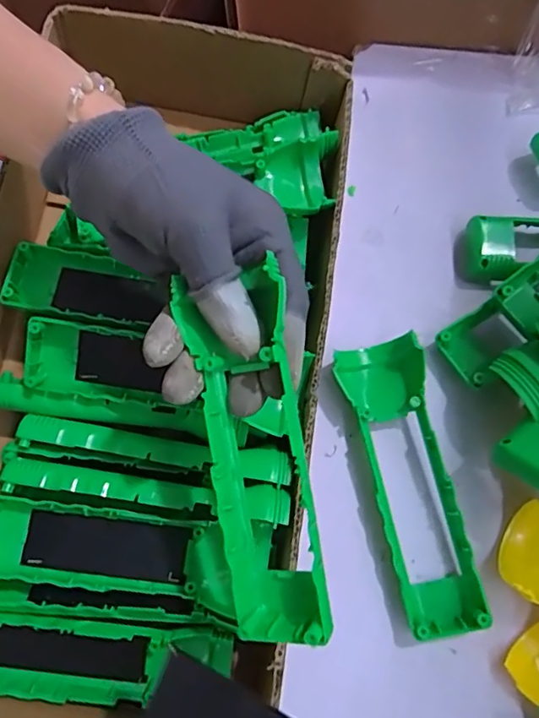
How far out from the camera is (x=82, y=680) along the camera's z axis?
29.4 cm

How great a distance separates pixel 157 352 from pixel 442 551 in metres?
0.200

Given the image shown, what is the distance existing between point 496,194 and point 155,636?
13.74 inches

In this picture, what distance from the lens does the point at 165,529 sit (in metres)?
0.305

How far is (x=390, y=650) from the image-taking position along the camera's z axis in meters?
0.289

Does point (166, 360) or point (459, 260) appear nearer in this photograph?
point (166, 360)

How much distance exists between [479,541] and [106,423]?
0.228 meters

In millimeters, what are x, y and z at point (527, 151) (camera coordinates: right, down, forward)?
(179, -144, 367)

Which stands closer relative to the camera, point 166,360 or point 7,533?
point 166,360

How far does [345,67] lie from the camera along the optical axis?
36.1 centimetres

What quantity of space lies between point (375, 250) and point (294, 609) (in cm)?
23.4

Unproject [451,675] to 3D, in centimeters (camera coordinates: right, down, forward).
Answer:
(9.8, 17.0, 28.4)

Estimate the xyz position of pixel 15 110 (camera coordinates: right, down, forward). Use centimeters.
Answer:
(-11.6, -11.3, 24.1)

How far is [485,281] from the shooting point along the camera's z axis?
338mm

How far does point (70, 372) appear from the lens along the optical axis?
319 mm

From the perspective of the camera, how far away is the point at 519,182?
36.5 cm

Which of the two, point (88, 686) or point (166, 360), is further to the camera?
point (88, 686)

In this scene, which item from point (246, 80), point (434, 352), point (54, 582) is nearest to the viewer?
point (54, 582)

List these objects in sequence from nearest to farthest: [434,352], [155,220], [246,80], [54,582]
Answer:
[155,220], [54,582], [434,352], [246,80]

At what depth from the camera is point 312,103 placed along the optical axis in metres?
0.386

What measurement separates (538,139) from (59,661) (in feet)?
1.428

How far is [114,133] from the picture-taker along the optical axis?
8.48 inches

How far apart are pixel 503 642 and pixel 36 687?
25.4cm
